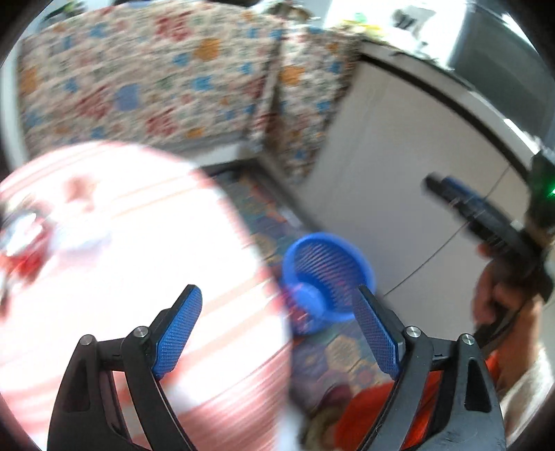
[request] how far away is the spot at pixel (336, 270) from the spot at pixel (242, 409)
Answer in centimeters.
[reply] 58.1 cm
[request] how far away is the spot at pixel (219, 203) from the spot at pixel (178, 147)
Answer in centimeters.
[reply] 61.6 cm
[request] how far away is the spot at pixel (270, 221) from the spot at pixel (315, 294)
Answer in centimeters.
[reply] 36.7 cm
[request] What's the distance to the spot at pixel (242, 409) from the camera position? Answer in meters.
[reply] 0.127 m
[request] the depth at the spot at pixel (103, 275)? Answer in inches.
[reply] 6.4 in
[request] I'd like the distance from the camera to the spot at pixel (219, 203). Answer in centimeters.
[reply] 27.6 cm
